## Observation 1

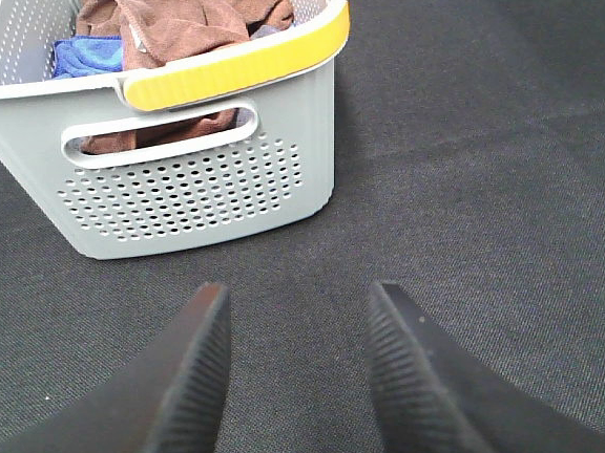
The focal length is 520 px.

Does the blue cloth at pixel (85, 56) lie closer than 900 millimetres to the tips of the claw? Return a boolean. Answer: True
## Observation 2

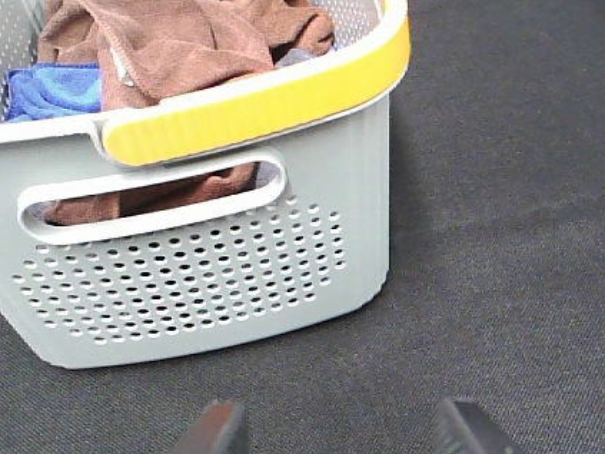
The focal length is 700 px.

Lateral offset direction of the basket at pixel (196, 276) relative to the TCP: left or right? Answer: Left
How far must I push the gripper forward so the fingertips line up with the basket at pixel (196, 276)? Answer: 245 millimetres
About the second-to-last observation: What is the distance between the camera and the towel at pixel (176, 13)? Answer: 506 millimetres
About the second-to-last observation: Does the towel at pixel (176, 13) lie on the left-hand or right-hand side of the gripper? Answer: Left
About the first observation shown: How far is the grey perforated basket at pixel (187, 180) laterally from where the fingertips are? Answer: Left by 72 millimetres
